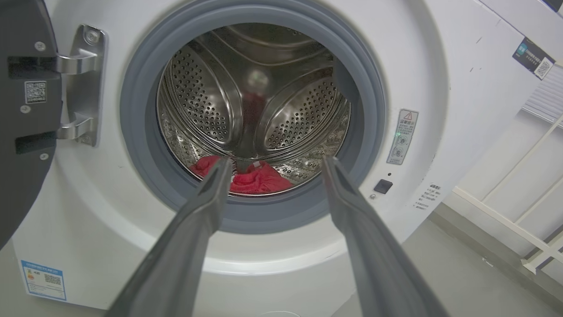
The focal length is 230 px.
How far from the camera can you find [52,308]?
443mm

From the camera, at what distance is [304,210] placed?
1.251 feet

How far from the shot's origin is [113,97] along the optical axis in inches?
10.43

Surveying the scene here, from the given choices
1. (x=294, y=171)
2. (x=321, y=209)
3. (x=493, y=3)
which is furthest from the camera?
(x=294, y=171)

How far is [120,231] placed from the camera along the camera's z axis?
34.8 centimetres

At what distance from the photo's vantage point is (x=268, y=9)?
0.746 feet

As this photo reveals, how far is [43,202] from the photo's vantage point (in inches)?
12.18

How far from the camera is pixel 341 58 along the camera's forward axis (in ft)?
0.834

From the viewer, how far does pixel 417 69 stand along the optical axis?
0.879 feet

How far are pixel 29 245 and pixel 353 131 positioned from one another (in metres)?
0.538

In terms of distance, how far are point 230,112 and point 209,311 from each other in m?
0.490

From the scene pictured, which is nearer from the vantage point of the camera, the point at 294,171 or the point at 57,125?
the point at 57,125

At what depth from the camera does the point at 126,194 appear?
336 millimetres

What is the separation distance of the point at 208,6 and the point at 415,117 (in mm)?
282

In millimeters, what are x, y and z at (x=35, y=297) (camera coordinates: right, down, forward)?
(-497, 282, 443)

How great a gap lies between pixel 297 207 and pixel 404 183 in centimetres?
17.2

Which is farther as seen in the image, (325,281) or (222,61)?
(222,61)

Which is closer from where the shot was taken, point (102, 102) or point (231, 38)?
point (102, 102)

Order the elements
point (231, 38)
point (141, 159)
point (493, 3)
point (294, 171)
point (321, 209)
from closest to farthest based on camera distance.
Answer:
1. point (493, 3)
2. point (141, 159)
3. point (321, 209)
4. point (231, 38)
5. point (294, 171)

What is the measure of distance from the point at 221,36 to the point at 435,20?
47.6cm

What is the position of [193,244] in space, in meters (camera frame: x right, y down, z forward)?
(-0.027, 0.027, 0.073)

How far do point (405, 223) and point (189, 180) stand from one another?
37.3 cm

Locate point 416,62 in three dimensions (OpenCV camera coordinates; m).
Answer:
(0.159, -0.113, 0.264)
